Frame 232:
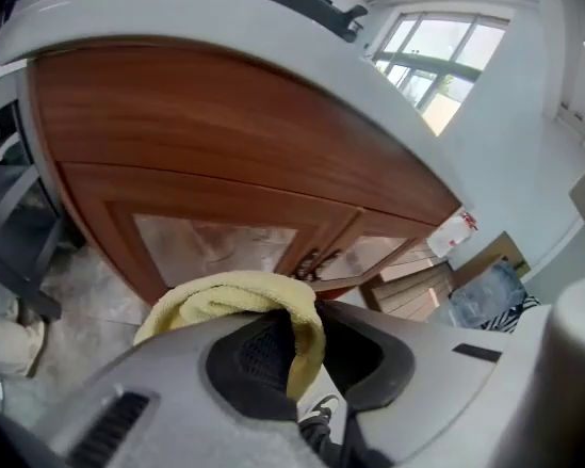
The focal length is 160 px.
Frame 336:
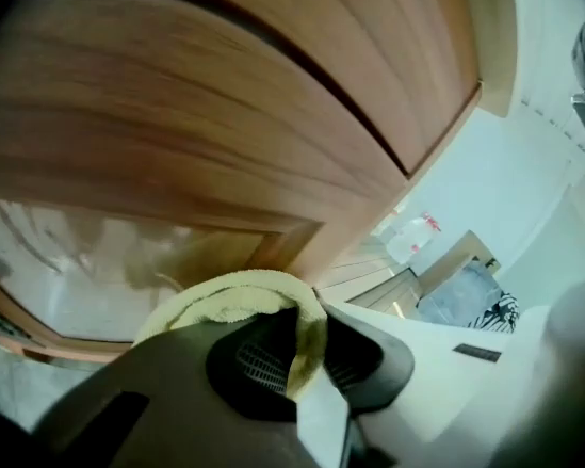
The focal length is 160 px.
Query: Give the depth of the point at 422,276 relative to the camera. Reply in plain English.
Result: 172.2 cm.
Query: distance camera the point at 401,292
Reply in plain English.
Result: 124.5 cm, roughly.
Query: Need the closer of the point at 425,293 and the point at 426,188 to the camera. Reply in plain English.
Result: Should be the point at 425,293.
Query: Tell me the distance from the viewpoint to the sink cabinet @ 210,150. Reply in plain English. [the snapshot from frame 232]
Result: Looks like 8.8 cm.
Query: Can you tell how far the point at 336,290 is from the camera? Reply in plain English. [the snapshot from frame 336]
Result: Depth: 68.4 cm.
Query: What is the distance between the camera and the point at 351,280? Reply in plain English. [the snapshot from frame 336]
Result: Roughly 79.4 cm from the viewpoint.
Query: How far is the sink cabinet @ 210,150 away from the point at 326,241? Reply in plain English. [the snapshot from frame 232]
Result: Best guess: 16.7 cm.
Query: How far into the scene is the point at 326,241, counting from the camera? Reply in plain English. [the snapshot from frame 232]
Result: Its depth is about 20.9 cm.
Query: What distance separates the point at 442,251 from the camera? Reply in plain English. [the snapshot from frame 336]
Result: Somewhere near 157.7 cm.
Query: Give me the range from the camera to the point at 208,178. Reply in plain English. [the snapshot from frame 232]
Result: Looks like 10.4 cm.
